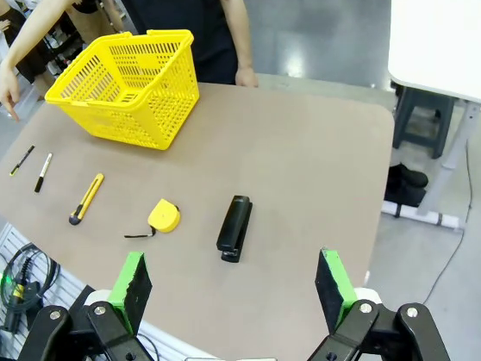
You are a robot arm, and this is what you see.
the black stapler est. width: 0.042 m
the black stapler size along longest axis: 0.119 m
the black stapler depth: 0.532 m
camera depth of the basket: 0.844 m
